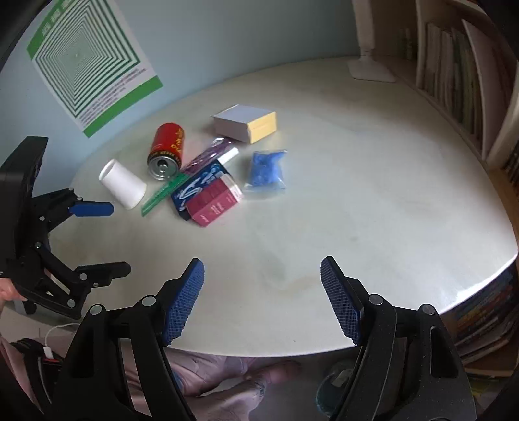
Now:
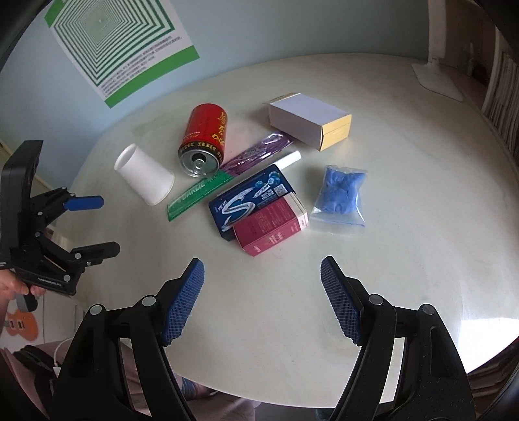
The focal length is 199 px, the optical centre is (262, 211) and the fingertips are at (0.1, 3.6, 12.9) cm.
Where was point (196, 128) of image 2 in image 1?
[159, 141]
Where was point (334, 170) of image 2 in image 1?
[259, 154]
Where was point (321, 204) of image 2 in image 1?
[250, 180]
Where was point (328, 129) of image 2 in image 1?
[254, 125]
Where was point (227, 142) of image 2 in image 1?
[185, 151]
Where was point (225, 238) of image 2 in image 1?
[184, 218]
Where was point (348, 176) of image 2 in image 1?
[269, 155]
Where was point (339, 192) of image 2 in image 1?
[262, 167]
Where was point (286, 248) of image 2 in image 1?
[228, 216]
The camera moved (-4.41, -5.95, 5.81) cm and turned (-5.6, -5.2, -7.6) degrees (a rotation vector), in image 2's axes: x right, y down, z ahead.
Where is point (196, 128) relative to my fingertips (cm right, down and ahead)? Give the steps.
In image 1: (159, 141)
Lens distortion: too large to triangulate
Depth by eye ≈ 23.7 cm
Right of the camera ≈ -8.7 cm
Down from the camera ≈ -11.0 cm
Offset = (right, down, depth) - fingertips = (-8.7, -11.0, 23.7) - (0.1, 3.6, 12.9) = (-8.8, -14.6, 10.8) cm
Between the fingers? no
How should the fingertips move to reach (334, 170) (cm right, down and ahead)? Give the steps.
In image 1: (259, 154)
Lens distortion: too large to triangulate
Depth by eye ≈ 19.4 cm
Right of the camera ≈ 7.5 cm
Down from the camera ≈ -4.2 cm
Offset = (right, down, depth) - fingertips = (7.5, -4.2, 19.4) - (0.1, 3.6, 12.9) = (7.4, -7.8, 6.5) cm
Between the fingers? no
